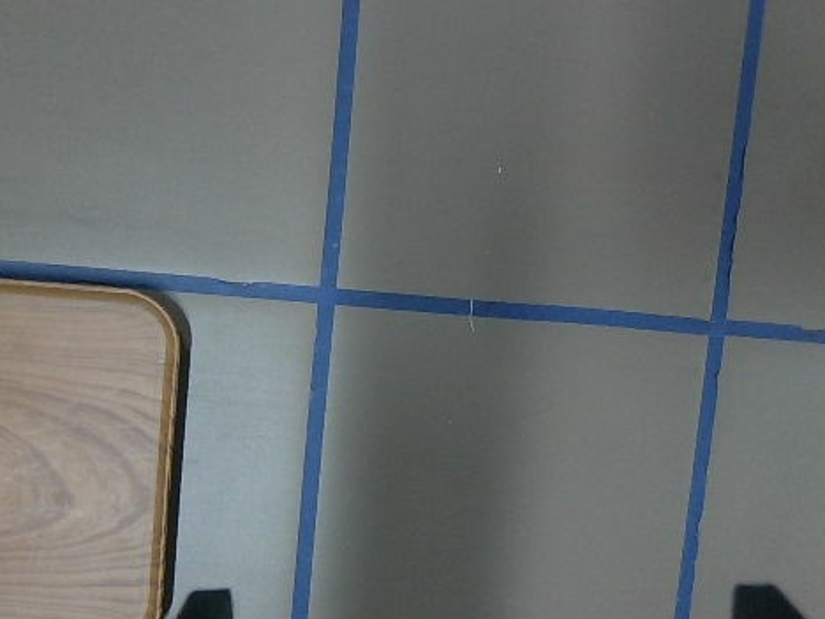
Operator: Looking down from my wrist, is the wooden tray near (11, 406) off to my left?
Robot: yes
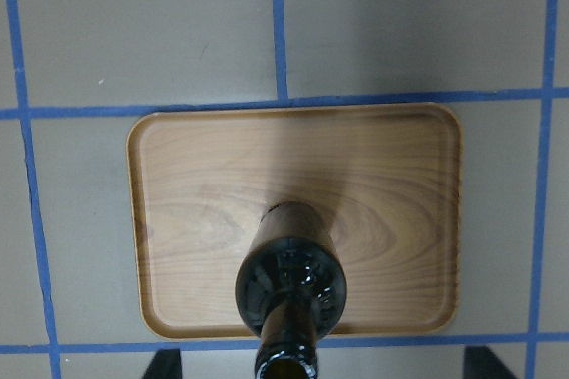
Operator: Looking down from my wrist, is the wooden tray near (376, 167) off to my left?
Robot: no
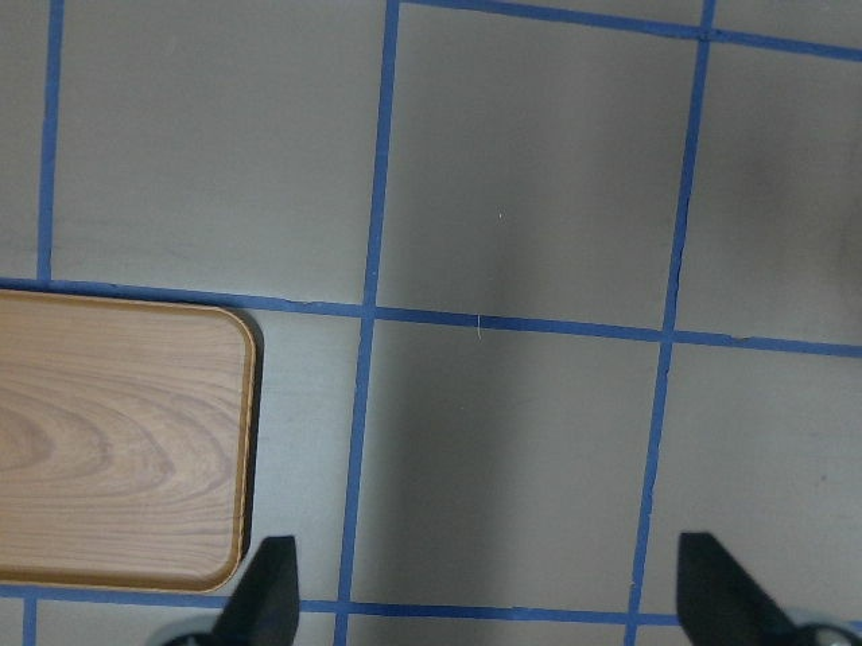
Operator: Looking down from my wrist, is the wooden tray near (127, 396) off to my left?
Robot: yes
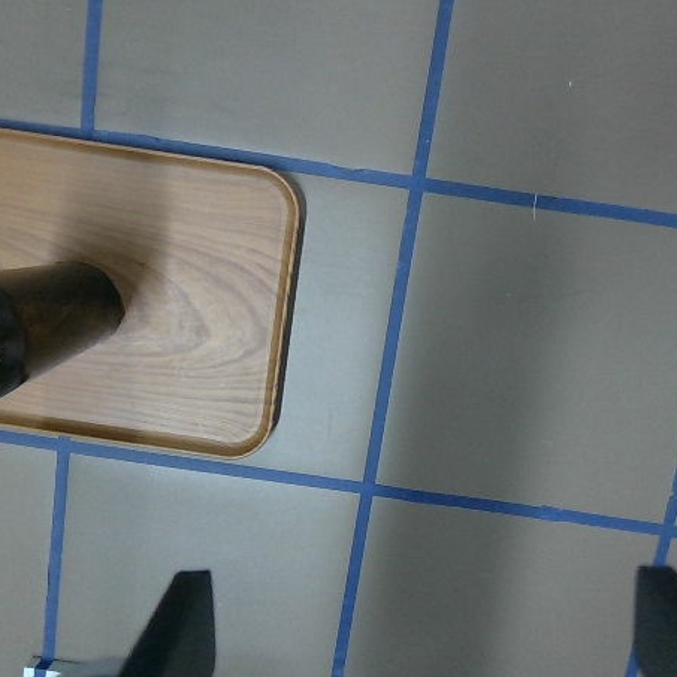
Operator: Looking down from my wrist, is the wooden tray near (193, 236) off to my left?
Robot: yes
